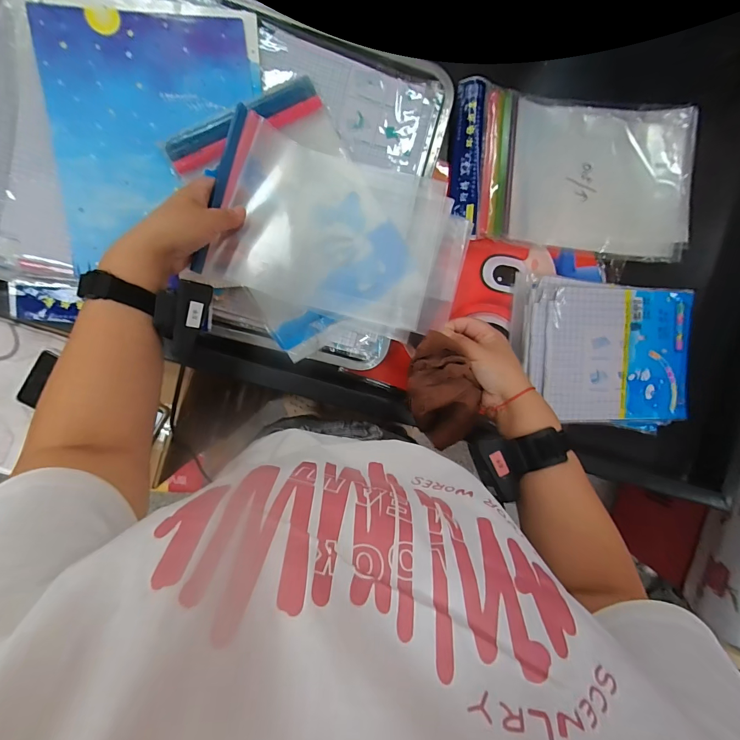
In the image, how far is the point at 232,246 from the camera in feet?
1.35

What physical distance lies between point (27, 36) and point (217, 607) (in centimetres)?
58.2

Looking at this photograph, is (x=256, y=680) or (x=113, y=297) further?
(x=113, y=297)

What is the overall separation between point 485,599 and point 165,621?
0.470ft

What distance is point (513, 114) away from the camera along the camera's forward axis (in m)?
0.50

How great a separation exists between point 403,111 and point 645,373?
1.573ft

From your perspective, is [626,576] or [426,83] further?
[426,83]

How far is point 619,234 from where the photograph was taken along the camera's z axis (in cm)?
52.7

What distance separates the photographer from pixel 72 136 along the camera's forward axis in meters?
0.40

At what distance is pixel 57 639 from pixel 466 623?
6.46 inches

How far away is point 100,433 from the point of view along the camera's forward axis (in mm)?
299

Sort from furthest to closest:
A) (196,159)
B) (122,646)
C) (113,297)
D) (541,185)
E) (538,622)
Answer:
1. (541,185)
2. (196,159)
3. (113,297)
4. (538,622)
5. (122,646)

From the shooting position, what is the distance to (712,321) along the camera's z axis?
1.958ft

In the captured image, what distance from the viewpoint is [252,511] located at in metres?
0.19

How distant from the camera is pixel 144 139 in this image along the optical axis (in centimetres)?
42.2

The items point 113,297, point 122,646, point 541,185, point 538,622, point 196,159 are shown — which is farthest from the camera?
point 541,185

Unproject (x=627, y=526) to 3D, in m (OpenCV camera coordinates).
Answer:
(0.807, 0.492, 1.166)

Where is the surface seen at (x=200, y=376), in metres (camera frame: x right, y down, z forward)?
(-0.295, 0.012, 0.648)

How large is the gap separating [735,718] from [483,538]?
0.16m

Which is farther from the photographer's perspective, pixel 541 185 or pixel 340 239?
pixel 541 185

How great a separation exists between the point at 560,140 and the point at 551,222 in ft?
0.36

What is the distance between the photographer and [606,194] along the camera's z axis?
520 mm

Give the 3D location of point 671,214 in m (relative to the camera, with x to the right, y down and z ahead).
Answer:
(0.417, -0.215, 0.515)
